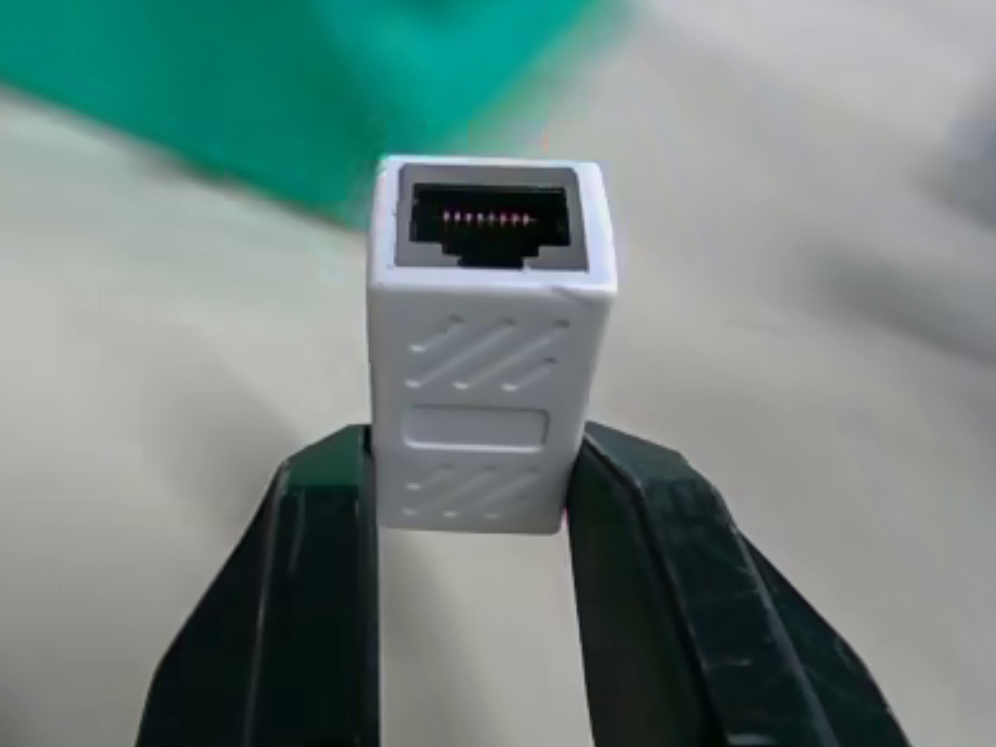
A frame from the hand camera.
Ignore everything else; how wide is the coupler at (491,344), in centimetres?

My estimate is 2.0 centimetres.

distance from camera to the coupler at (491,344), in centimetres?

I'd estimate 8.9 centimetres.

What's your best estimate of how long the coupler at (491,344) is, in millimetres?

I'd say 37 millimetres.

